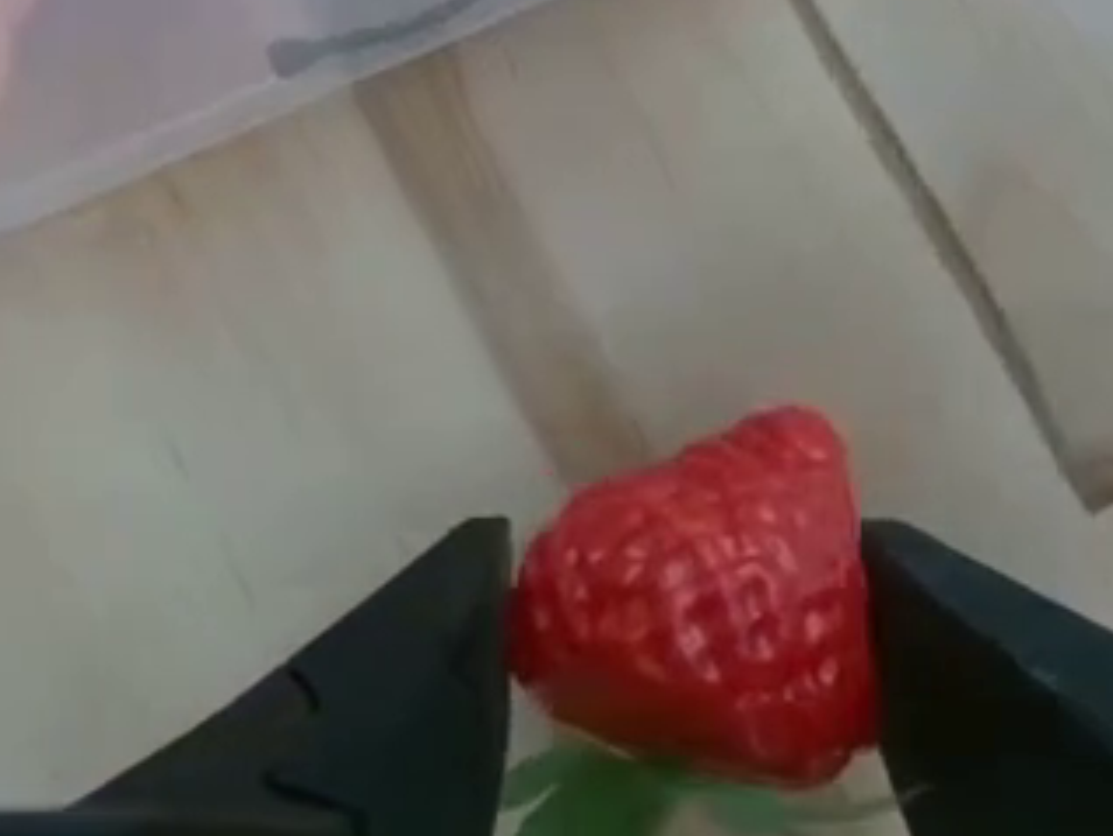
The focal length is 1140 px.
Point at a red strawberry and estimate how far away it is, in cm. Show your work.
Position in the image: (691, 652)
Opposite edges: (674, 459), (701, 769)
Apparent size = sqrt((701 - 674)^2 + (769 - 459)^2) = 311 px
Real size: about 2.6 cm
Distance from the camera = focal length * real size / apparent size = 1140 * 2.6 / 311 = 9.5 cm
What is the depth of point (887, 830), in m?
0.111
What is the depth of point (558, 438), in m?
0.116
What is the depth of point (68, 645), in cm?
12.2
